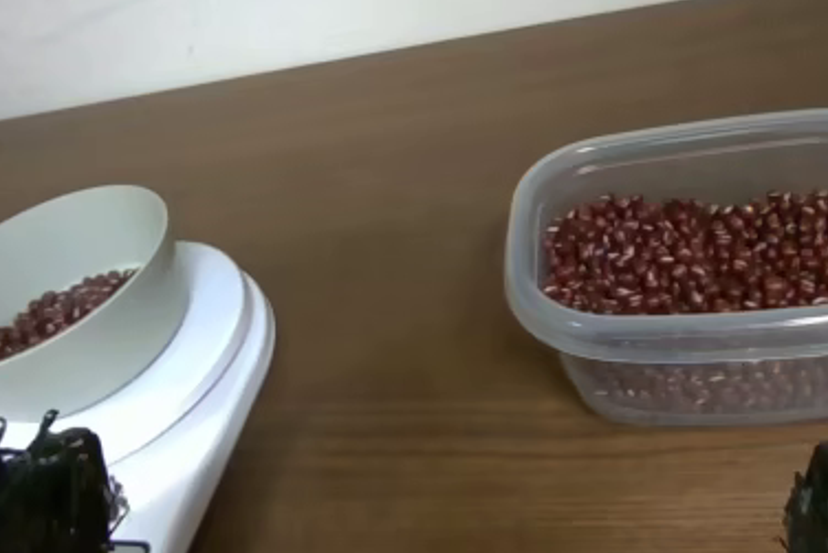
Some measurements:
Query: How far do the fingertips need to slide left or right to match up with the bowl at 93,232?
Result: 18.7cm to the left.
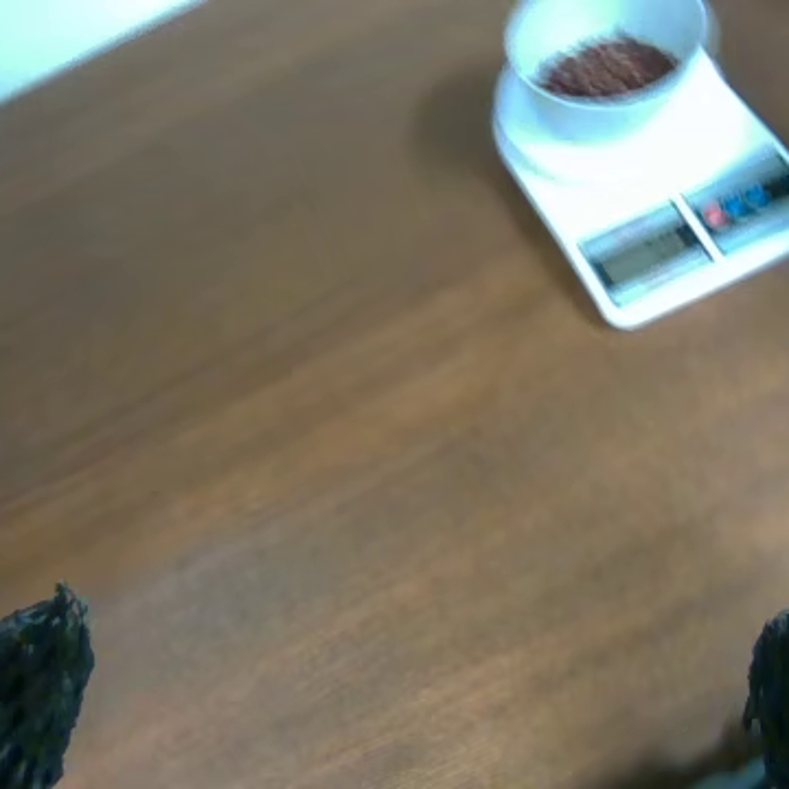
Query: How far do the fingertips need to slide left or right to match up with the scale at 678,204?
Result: 15.5cm to the right.
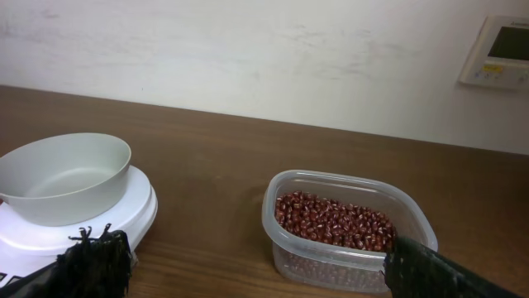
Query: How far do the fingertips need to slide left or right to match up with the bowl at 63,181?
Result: 23.2cm to the left.
